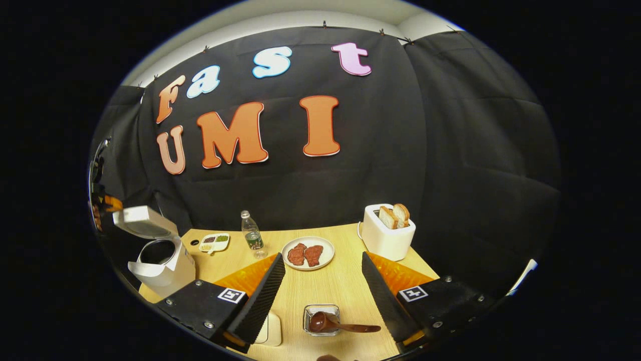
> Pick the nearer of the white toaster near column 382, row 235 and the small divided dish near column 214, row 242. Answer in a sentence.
Looking at the white toaster near column 382, row 235 and the small divided dish near column 214, row 242, the camera sits closer to the white toaster.
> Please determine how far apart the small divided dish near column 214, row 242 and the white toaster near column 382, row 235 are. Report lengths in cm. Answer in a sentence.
A string stretched from the small divided dish near column 214, row 242 to the white toaster near column 382, row 235 would measure 70.7 cm.
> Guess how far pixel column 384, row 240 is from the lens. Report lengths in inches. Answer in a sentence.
From where the picture was taken, pixel column 384, row 240 is about 15.5 in away.
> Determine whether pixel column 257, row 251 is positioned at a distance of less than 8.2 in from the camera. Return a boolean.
false
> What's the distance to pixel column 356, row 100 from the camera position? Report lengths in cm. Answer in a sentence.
In this image, the depth of pixel column 356, row 100 is roughly 60.4 cm.
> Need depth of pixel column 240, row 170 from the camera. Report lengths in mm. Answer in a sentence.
From where the picture was taken, pixel column 240, row 170 is about 654 mm away.
